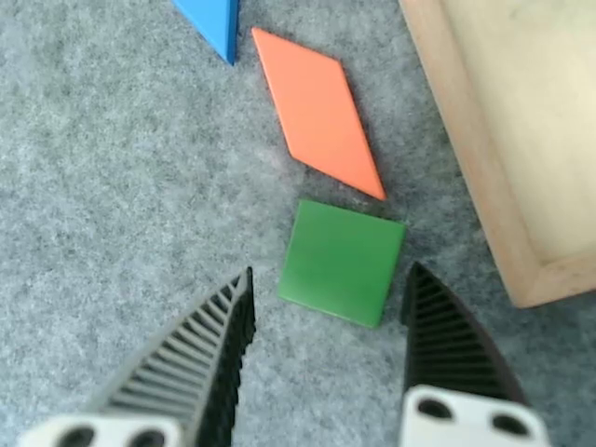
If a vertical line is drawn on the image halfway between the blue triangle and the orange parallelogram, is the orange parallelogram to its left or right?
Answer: right
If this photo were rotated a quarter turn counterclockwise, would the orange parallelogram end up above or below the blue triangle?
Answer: above
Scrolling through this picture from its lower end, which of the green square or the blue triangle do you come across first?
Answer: the green square
